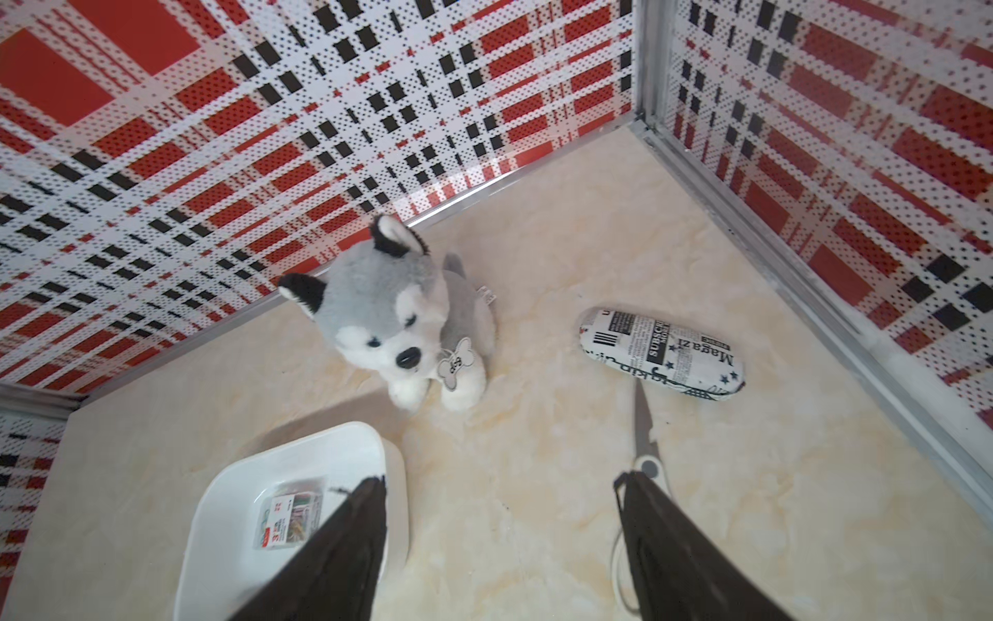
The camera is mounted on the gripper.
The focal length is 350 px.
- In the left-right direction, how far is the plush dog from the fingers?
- left 3.2 inches
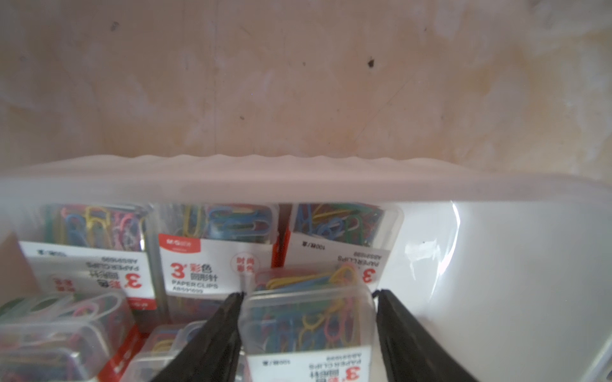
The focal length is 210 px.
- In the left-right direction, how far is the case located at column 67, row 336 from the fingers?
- left 3.6 inches
